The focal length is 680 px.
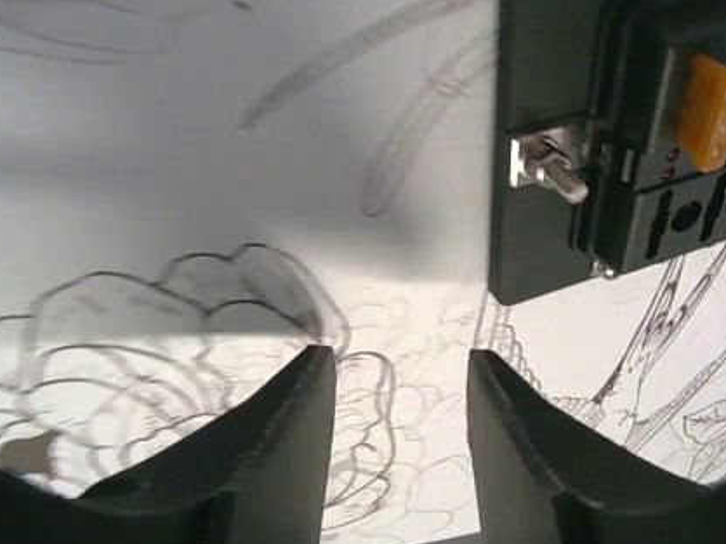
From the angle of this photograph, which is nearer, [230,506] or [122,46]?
[230,506]

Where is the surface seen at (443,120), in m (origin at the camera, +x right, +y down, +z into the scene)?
(0.016, -0.030, 0.135)

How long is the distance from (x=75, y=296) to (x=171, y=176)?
3.1 cm

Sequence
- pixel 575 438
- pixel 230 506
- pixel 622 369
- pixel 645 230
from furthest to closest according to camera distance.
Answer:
pixel 622 369
pixel 645 230
pixel 575 438
pixel 230 506

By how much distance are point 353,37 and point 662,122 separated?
6.0cm

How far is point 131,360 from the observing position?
14.6 cm

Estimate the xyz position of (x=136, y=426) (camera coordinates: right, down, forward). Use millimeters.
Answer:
(-52, 35, 159)

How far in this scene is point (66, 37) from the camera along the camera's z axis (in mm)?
104

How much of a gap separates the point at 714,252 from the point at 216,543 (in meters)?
0.179

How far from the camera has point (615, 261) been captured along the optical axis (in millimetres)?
152

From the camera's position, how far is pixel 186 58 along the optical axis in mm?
112

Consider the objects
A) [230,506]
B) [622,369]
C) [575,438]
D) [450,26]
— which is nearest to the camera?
[230,506]

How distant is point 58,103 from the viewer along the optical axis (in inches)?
4.32

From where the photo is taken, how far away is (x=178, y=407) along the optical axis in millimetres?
160

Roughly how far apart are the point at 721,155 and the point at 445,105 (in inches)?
2.07

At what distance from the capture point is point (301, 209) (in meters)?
0.137

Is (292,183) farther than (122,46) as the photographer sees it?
Yes

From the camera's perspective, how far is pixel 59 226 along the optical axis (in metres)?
0.122

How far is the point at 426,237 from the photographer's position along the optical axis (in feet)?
0.501

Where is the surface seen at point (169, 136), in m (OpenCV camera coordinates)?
(-0.033, -0.023, 0.119)

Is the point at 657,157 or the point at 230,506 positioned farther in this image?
the point at 657,157

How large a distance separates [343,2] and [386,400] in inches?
4.20
